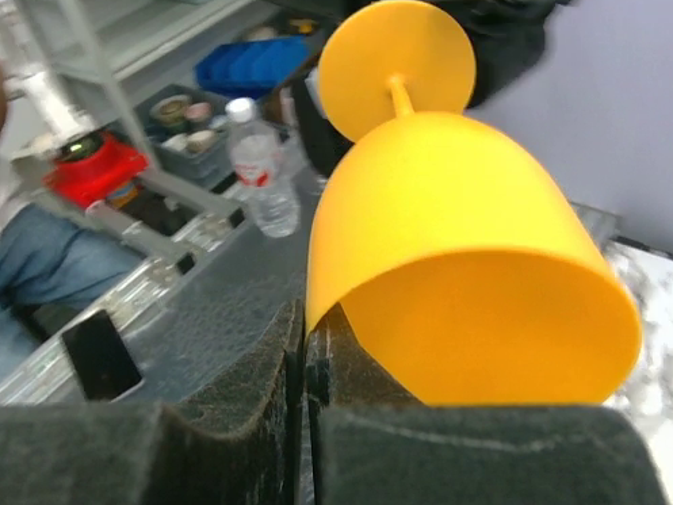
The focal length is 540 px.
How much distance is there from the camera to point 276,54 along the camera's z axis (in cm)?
238.9

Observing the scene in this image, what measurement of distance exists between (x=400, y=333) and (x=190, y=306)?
0.644 meters

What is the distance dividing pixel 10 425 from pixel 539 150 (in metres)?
0.802

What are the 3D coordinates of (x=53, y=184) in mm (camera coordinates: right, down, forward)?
(-526, -126, 980)

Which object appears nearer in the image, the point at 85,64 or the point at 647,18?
the point at 647,18

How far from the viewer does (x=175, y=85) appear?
8.444ft

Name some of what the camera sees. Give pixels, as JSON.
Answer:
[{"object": "orange glass", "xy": [469, 253]}]

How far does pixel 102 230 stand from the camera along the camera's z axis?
39.53 inches

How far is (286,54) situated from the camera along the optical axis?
237.7 centimetres

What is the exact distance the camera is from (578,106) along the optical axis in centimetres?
67.6

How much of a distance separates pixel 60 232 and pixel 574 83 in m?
0.894

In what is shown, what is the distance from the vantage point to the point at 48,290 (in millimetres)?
976

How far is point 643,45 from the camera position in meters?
0.579

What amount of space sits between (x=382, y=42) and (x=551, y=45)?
0.498 metres

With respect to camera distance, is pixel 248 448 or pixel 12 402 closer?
pixel 248 448

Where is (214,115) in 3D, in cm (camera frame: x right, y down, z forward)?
(-55.5, -62.3, 241.5)

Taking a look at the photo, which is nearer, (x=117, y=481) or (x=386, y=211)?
(x=117, y=481)

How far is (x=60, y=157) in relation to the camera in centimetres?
94.6
